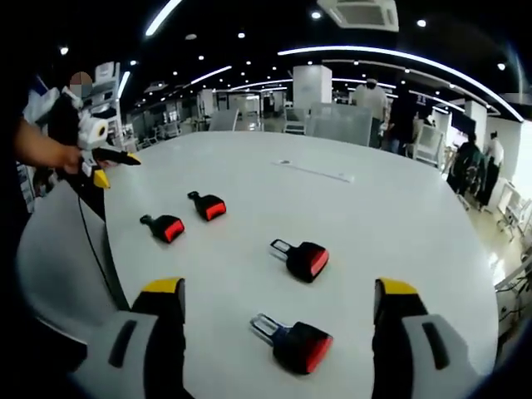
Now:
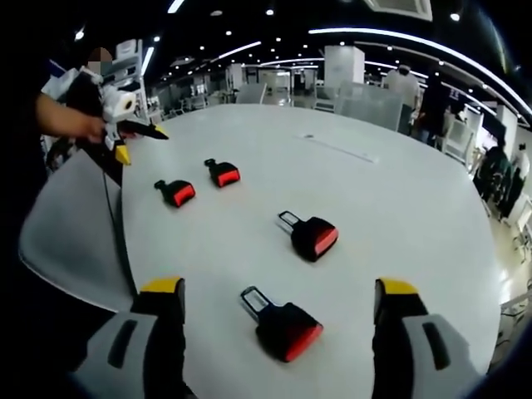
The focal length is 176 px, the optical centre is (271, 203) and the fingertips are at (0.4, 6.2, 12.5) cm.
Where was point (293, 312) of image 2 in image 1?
[303, 329]
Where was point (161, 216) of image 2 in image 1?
[152, 252]
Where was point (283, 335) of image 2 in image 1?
[298, 351]
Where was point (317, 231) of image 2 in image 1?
[310, 254]
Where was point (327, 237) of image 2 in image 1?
[320, 258]
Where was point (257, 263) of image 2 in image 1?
[258, 291]
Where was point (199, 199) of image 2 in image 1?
[189, 234]
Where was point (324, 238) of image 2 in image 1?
[318, 260]
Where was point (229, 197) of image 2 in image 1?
[218, 230]
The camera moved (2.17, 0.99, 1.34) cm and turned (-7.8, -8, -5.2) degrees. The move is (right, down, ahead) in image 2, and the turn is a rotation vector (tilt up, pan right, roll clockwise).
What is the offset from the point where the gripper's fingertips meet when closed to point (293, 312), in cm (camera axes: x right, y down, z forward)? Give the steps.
In image 1: (303, 329)
Lens distortion: too large to triangulate
Depth ≈ 13.3 cm
Right of the camera ≈ 1.9 cm
Down from the camera ≈ 9.6 cm
From the fingertips = (right, down, depth) - fingertips = (1.9, 9.6, 13.3) - (0.4, 6.2, 12.5) = (1.5, 3.4, 0.8) cm
Would closing now pinch that exact spot? no
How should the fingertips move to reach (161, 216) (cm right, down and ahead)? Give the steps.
In image 1: (152, 252)
Lens distortion: too large to triangulate
Depth ≈ 27.9 cm
Right of the camera ≈ -20.4 cm
Down from the camera ≈ 2.4 cm
From the fingertips = (right, down, depth) - fingertips = (-20.4, 2.4, 27.9) - (0.4, 6.2, 12.5) = (-20.8, -3.8, 15.4) cm
Would closing now pinch that exact spot? no
